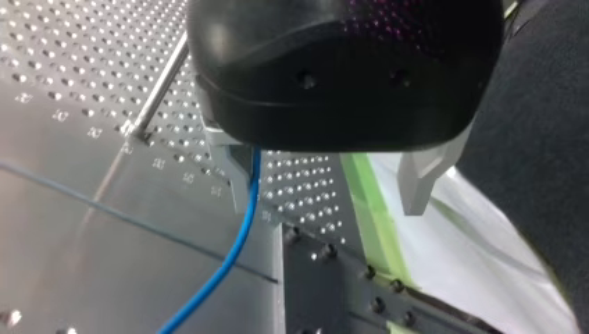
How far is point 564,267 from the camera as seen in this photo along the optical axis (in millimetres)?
660

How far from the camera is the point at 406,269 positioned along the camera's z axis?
1.199 ft

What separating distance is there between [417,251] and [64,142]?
311 millimetres

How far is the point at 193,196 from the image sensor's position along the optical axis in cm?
26.2

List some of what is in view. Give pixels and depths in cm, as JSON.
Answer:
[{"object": "table", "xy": [84, 209], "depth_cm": 20.6}, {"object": "post", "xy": [159, 89], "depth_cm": 26.1}]

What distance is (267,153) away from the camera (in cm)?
36.0

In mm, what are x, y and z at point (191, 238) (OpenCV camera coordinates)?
(-60, 33, 235)

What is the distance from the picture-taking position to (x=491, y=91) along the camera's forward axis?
2.793 ft

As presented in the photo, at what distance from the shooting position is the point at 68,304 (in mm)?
169

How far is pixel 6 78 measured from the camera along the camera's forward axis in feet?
0.777

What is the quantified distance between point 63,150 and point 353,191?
26.1cm

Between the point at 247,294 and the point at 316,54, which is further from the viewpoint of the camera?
the point at 247,294

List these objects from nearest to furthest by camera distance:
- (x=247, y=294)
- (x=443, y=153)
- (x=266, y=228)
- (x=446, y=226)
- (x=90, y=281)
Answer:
(x=443, y=153)
(x=90, y=281)
(x=247, y=294)
(x=266, y=228)
(x=446, y=226)

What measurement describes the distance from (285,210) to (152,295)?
5.35 inches

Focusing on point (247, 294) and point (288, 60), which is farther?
point (247, 294)

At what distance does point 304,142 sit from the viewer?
0.323 feet

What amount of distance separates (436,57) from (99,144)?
216 mm

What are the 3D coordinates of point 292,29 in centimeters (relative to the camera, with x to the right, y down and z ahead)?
(-0.1, -2.8, 7.9)
